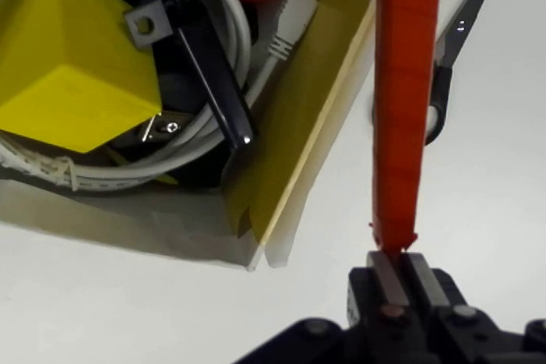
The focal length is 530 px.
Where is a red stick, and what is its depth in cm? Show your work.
Position in the image: (406, 83)
Edge pixels: (375, 96), (429, 101)
Size in pixels = √((429 − 375)² + (101 − 96)²) = 54 px
Actual size ≈ 1.4 cm
Distance from the camera = focal length × actual size ÷ size in pixels = 530 × 1.4 ÷ 54 = 13.7 cm
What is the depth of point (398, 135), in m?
0.146
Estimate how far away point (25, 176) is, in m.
0.240
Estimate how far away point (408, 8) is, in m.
0.130
